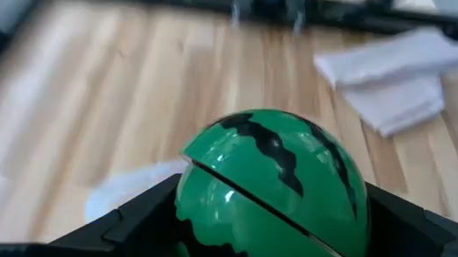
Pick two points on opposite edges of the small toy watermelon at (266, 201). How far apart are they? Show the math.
Actual size ≈ 5.1 cm
Opposite edges: (176, 201), (366, 201)
Apparent size = 366 − 176 = 190 px
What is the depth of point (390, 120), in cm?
38.7
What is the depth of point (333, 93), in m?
0.422
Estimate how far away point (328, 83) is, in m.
0.432
